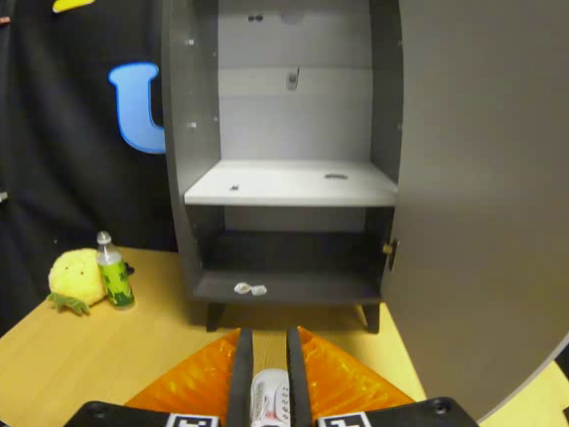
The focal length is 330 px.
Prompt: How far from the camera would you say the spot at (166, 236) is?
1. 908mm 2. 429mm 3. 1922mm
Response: 1. 908mm

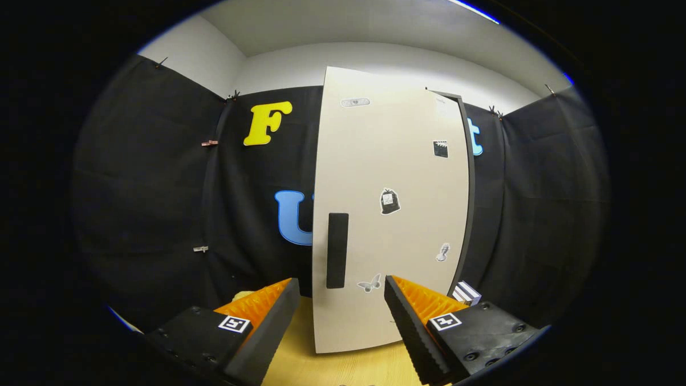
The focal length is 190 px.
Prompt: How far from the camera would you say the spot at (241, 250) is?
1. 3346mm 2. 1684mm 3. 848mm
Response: 3. 848mm

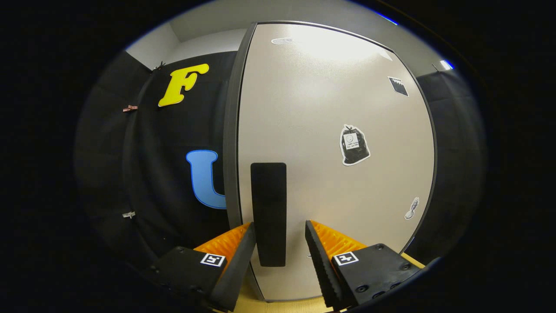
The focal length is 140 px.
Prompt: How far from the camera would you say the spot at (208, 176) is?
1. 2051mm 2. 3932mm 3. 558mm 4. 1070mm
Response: 3. 558mm

